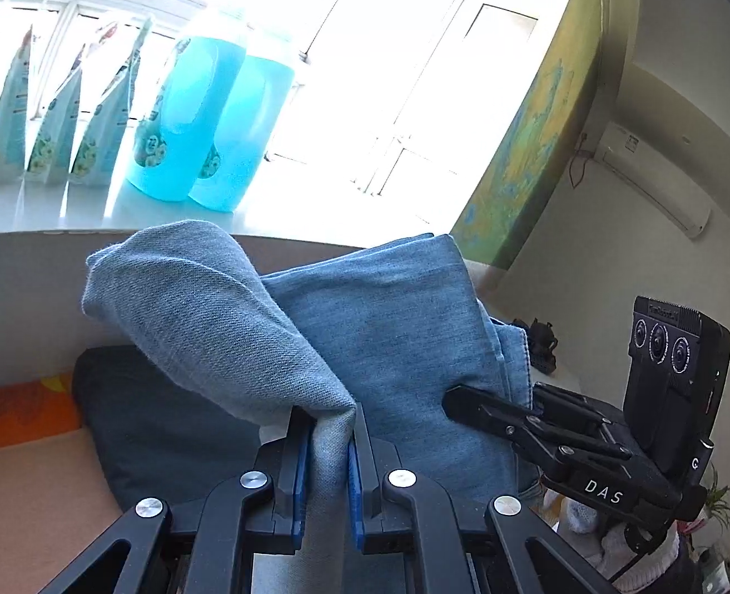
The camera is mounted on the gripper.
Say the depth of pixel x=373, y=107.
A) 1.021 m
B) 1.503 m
B)
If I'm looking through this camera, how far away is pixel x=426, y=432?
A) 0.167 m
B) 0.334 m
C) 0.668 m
A)
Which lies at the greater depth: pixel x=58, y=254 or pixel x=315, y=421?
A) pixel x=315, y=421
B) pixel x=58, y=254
B)
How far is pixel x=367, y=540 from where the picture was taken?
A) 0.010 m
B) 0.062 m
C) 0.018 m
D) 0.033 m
B)
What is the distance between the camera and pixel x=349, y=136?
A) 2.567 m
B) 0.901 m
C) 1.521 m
C)
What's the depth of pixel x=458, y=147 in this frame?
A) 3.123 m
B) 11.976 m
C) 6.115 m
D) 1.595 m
D)
